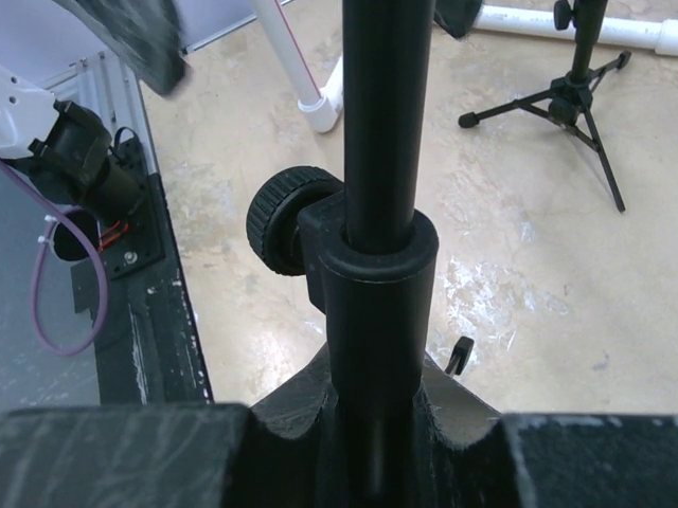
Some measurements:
Input: depth from camera for pixel (15, 216)
Use centimetres.
Output: Around 64.3 cm.
Input: I'd like to know the distance between pixel (231, 302) and pixel (380, 427). Use centimetres.
Output: Roughly 42.8 cm in a straight line.
Input: Find the depth of pixel (231, 302). Use centimetres.
Output: Around 49.8 cm.
Input: If I'm looking through this camera, how far away is pixel (554, 249) in centimetres?
Output: Looks like 41.5 cm.
Input: Can you tell me whether pixel (211, 66) or pixel (626, 337) is closer to the camera?
Output: Pixel (626, 337), I think.
Input: Nearer to camera: pixel (1, 155), or pixel (380, 427)?
Output: pixel (380, 427)
Input: how far pixel (626, 337) from pixel (1, 155)
Use centimetres.
Output: Roughly 57.9 cm.
